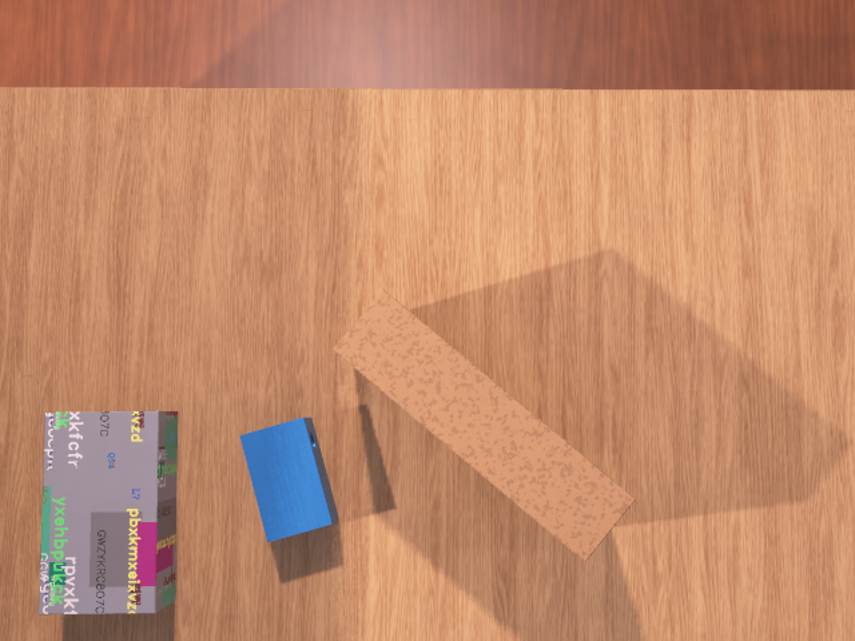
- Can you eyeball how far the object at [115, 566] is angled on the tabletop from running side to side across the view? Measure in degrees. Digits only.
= 89
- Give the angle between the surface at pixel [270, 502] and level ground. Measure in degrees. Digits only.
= 0
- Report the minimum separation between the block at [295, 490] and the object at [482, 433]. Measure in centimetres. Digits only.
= 6.4
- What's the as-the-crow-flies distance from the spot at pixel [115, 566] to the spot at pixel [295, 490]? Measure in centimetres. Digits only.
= 16.5
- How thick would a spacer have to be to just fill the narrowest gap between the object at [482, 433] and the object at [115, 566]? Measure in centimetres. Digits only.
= 17.0
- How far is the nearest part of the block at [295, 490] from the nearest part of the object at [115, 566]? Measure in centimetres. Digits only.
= 6.9
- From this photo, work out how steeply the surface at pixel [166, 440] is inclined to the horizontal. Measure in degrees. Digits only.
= 90
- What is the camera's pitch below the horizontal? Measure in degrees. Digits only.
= 84
